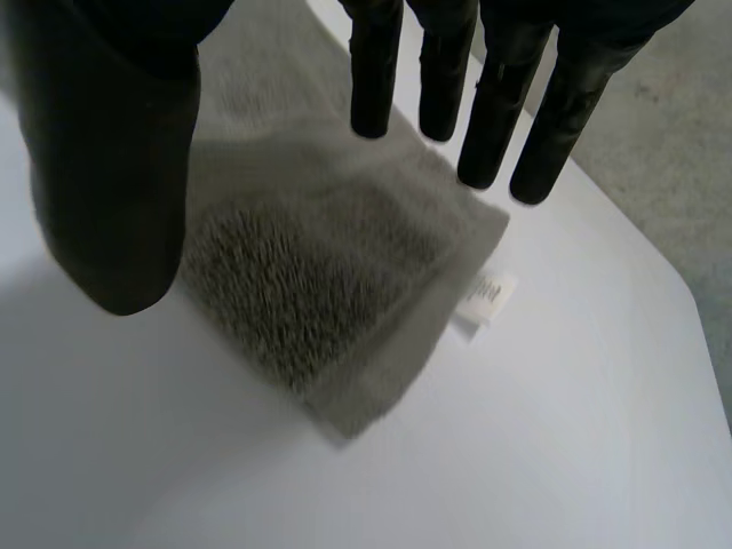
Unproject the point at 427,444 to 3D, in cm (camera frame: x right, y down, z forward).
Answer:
(2.2, 6.0, 15.5)

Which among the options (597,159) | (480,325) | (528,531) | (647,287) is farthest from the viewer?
(597,159)

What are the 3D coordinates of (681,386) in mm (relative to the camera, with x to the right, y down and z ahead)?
(251, 91, 351)

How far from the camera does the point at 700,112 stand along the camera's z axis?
51.6 centimetres

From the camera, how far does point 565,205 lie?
439 millimetres

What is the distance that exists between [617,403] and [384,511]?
0.618 feet

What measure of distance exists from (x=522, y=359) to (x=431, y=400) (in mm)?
73

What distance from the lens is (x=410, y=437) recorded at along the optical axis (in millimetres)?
152

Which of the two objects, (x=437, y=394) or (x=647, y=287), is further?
(x=647, y=287)

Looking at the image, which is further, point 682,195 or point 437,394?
point 682,195

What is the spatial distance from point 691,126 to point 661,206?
0.100 metres

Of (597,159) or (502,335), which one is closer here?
(502,335)

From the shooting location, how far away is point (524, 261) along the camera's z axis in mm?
292

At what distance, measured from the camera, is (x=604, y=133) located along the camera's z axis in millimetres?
569

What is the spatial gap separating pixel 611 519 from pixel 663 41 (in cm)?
53.3

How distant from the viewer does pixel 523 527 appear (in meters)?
0.161

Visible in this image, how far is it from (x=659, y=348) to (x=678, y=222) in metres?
0.291

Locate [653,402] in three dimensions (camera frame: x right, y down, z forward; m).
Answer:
(0.193, 0.087, 0.295)

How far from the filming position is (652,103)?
53.3 centimetres

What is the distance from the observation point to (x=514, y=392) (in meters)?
0.200

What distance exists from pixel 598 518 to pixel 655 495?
68 millimetres

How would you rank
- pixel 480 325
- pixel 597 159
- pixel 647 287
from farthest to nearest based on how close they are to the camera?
pixel 597 159 → pixel 647 287 → pixel 480 325

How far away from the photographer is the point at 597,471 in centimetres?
20.8
